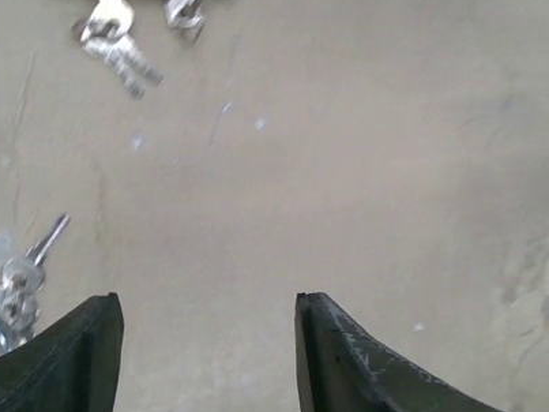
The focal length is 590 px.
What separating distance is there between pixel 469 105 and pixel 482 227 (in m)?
0.082

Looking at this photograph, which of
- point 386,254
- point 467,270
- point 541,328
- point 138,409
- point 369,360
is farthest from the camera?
point 541,328

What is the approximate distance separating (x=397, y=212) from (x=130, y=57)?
0.186m

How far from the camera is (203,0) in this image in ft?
1.023

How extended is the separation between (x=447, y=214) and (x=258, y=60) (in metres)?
0.161

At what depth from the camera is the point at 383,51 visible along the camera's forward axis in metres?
0.367

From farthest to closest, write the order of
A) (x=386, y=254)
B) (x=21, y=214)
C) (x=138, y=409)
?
(x=386, y=254), (x=138, y=409), (x=21, y=214)

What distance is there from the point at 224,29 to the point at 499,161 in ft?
0.698

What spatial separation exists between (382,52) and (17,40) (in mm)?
212

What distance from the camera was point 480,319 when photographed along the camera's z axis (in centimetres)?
40.2

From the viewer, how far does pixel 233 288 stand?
32.2 cm

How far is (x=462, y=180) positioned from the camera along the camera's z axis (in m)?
0.394

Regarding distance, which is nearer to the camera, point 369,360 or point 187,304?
point 369,360

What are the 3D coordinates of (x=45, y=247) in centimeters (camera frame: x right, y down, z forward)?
(-11.1, 2.0, 27.8)

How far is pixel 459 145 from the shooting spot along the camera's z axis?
15.49 inches

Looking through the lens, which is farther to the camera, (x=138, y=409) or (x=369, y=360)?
(x=138, y=409)

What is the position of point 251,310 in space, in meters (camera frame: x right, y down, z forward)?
(-0.013, 0.058, 0.327)

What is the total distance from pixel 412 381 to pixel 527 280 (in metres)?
0.366

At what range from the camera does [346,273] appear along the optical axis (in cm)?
35.4

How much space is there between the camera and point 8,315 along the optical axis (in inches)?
10.65

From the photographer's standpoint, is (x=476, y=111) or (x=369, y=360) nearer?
(x=369, y=360)

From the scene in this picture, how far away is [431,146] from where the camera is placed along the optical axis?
38.3 centimetres

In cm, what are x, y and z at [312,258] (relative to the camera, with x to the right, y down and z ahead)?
(2.2, 3.1, 34.4)
